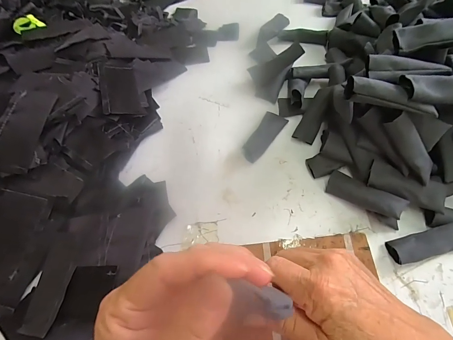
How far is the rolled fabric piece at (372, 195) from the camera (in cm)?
38.8
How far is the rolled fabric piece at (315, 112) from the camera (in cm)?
46.5
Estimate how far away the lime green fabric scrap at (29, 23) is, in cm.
53.5
